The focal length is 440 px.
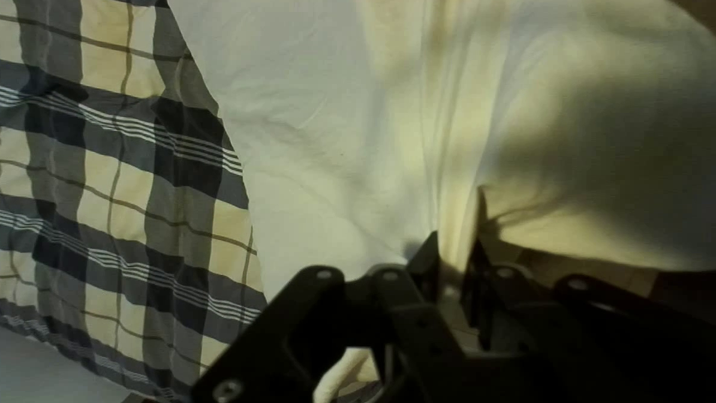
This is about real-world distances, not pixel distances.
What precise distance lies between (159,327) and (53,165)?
1.319ft

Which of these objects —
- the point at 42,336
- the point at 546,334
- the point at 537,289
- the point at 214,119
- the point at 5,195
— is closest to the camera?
the point at 546,334

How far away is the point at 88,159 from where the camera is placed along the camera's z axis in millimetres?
871

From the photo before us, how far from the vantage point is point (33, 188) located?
95.4cm

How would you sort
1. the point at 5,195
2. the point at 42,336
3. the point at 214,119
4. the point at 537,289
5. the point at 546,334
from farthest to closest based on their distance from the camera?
the point at 42,336 → the point at 5,195 → the point at 214,119 → the point at 537,289 → the point at 546,334

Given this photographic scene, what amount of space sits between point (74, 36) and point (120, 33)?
9.7 cm

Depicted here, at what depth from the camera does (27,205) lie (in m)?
0.98

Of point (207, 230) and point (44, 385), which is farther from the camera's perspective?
point (44, 385)

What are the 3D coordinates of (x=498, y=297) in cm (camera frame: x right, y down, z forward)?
(3.9, 2.7, 12.0)

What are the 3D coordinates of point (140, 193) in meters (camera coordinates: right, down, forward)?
(-0.417, -0.016, 0.853)

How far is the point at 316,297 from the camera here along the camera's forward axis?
0.379 feet

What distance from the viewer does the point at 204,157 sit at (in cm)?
77.7

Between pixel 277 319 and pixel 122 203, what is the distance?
0.88 m

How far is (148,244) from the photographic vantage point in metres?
0.90

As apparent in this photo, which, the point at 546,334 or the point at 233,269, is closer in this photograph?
the point at 546,334

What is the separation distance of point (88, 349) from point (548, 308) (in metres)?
1.27

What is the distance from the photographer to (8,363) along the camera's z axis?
4.183 feet

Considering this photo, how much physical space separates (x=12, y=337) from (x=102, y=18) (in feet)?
3.58

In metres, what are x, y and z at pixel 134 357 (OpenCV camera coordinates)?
(-0.525, 0.366, 1.047)

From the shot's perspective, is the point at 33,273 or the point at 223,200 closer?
the point at 223,200

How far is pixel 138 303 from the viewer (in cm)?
97.1

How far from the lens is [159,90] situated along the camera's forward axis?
2.530ft

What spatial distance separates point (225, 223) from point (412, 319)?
2.509 feet
